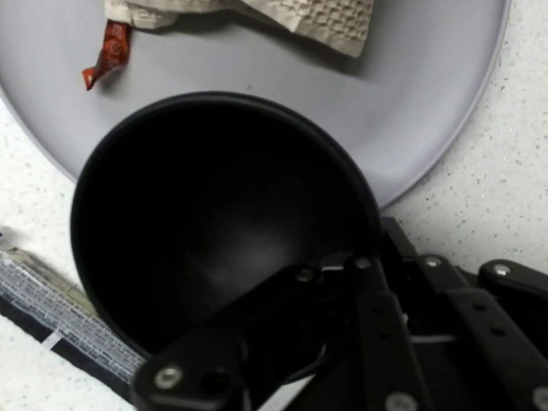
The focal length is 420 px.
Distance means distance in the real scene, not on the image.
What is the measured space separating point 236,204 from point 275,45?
0.094 m

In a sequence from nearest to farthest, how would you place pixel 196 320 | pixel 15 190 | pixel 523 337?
pixel 523 337, pixel 196 320, pixel 15 190

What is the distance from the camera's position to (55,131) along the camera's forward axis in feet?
0.768

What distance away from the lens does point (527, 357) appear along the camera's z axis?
0.260ft

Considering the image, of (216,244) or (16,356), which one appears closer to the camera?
(216,244)

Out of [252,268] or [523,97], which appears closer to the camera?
[252,268]

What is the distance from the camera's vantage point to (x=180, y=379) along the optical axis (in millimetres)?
86

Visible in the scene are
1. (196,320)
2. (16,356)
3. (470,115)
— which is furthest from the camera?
(16,356)

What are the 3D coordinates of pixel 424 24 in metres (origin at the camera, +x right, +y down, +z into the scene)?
(0.080, -0.096, 0.219)

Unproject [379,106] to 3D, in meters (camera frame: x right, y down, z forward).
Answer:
(0.059, -0.056, 0.232)

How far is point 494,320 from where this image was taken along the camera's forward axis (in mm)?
92

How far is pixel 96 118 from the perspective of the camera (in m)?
0.236

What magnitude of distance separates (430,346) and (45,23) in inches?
9.30

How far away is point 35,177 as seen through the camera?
9.88 inches

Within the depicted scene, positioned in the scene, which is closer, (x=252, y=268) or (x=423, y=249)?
(x=252, y=268)

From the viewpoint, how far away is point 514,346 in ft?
0.274

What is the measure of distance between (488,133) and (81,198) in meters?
0.215

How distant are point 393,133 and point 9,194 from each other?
22.6 centimetres

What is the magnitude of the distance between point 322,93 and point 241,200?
3.33 inches

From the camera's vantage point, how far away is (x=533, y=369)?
2.95 inches

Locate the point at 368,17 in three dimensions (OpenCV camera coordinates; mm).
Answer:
(44, -88, 194)

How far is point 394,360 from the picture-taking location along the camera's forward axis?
0.262 feet

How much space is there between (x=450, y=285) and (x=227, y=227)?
0.105m
